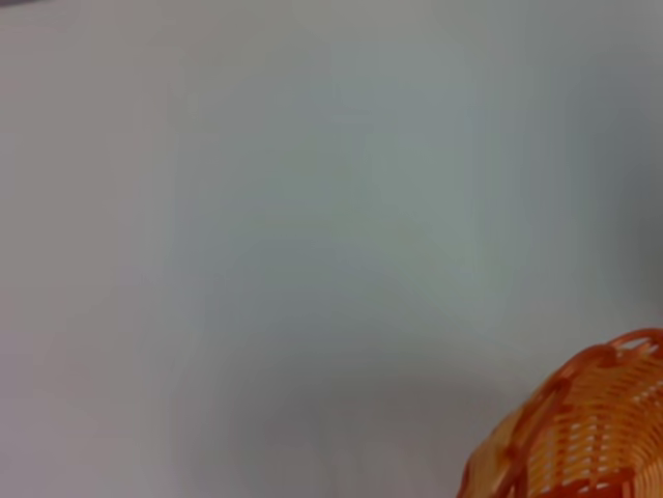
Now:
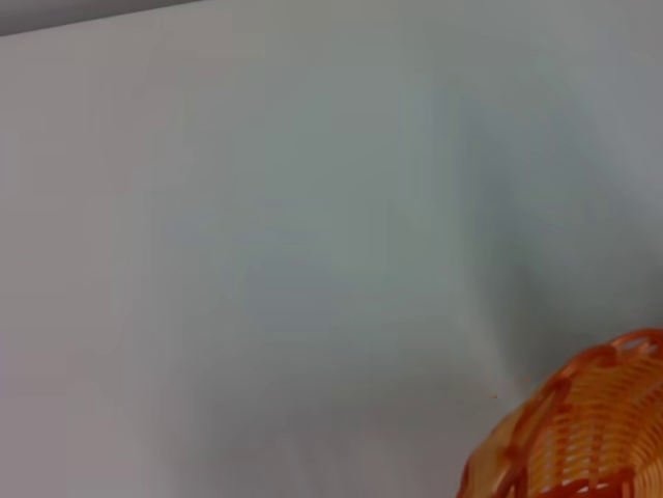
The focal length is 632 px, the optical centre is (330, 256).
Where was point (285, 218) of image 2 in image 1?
[351, 187]
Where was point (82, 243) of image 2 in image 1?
[147, 205]
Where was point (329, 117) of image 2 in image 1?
[400, 84]
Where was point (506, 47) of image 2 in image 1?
[586, 15]
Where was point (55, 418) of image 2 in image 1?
[119, 379]
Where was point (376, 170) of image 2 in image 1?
[447, 140]
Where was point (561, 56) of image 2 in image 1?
[644, 27]
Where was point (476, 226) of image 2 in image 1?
[549, 201]
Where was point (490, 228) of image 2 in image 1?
[564, 204]
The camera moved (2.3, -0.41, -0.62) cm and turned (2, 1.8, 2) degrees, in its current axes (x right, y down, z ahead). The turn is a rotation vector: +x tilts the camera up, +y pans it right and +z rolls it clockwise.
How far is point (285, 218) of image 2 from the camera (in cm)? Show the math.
In image 1: (351, 187)
Lens distortion: small
Corrected for the turn = (351, 187) rotated by (-2, -1.8, -2) degrees = (329, 209)
Shift in x = 329 - 285 = 44 px
Pixels from centre = 329 - 330 = -1 px
Depth = (focal length * move right - pixels from centre * move ahead) / shift = (632 * 2.3 - (-1) * (-0.62)) / 44 = (1453.6 - 0.62) / 44 = 1452.98 / 44 = 33.0 cm
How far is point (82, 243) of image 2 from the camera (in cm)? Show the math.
In image 1: (147, 205)
Lens distortion: small
Corrected for the turn = (147, 205) rotated by (-2, -1.8, -2) degrees = (124, 234)
Shift in x = 124 - 82 = 42 px
Pixels from centre = 124 - 330 = -206 px
Depth = (focal length * move right - pixels from centre * move ahead) / shift = (632 * 2.3 - (-206) * (-0.62)) / 42 = (1453.6 - 127.72) / 42 = 1325.88 / 42 = 31.6 cm
